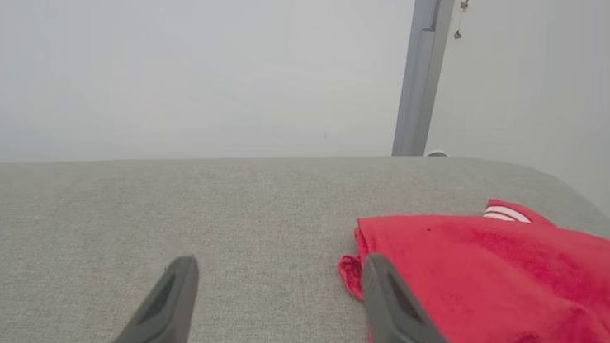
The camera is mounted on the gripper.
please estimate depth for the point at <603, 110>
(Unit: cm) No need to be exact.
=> It's roughly 71 centimeters from the lens.
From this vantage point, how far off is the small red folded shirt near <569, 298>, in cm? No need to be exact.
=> I'd estimate 23 centimeters.
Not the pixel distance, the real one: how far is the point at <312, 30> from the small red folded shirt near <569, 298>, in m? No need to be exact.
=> Close to 0.46 meters.
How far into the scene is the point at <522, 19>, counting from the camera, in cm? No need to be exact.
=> That's 63 centimeters.
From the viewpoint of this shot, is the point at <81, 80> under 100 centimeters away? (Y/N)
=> Y.
